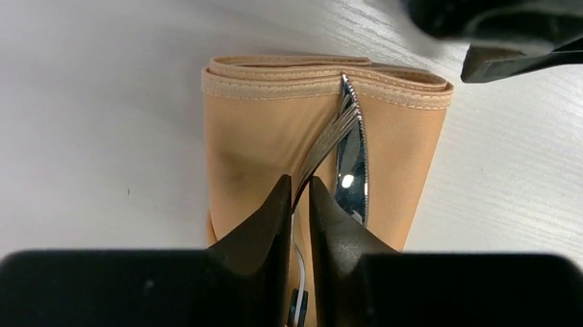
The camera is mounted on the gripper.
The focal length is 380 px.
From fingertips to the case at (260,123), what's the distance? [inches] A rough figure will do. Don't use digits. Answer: One inch.
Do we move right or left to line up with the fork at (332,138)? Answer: Right.
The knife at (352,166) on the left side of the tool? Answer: No.
